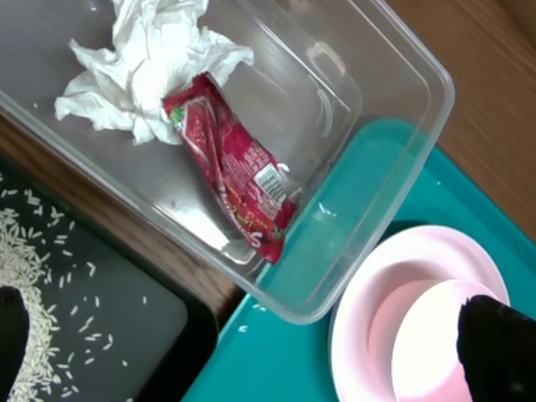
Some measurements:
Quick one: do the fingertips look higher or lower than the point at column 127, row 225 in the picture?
Lower

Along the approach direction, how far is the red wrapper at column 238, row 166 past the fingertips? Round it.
Roughly 8 inches

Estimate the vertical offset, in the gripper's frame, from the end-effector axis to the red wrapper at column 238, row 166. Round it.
3 inches down

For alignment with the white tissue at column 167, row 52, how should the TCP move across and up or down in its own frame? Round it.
2 inches left, then 0 inches up

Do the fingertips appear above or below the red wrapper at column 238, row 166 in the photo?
Below

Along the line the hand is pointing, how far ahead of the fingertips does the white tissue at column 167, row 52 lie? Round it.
Roughly 8 inches

